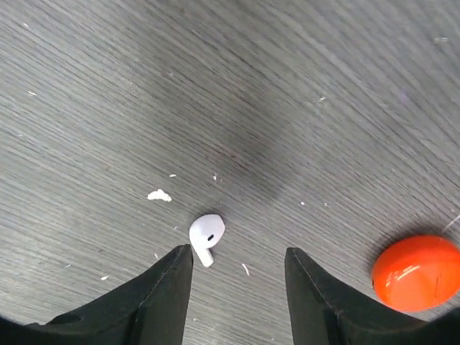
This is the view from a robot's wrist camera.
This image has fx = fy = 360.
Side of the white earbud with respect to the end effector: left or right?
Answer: left
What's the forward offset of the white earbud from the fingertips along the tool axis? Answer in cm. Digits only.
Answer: 1.9
